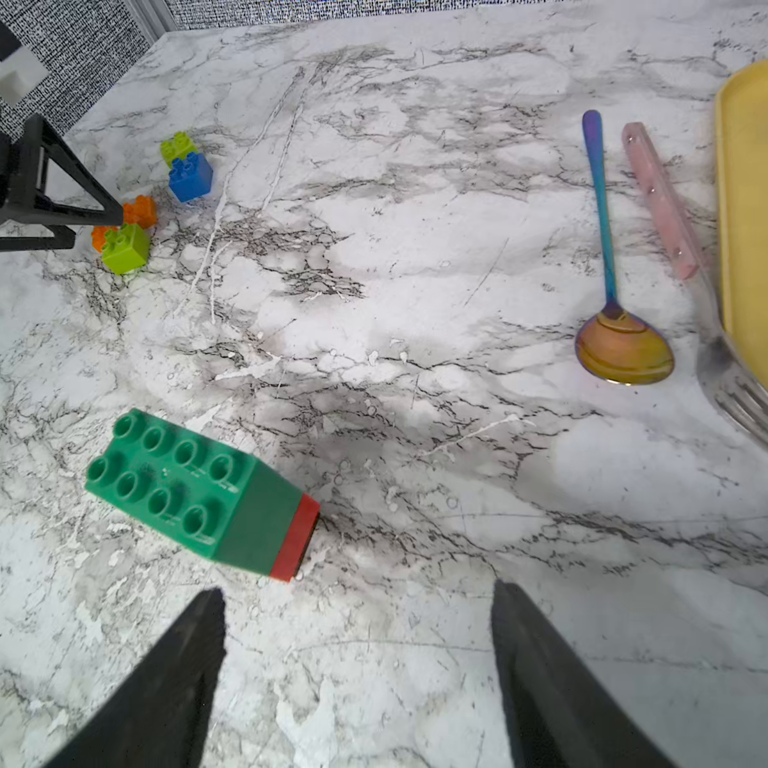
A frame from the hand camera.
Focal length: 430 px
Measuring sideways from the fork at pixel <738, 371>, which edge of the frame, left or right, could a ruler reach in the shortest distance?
right

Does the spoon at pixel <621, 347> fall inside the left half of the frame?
no

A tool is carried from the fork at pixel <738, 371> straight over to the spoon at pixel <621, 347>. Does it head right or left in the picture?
left

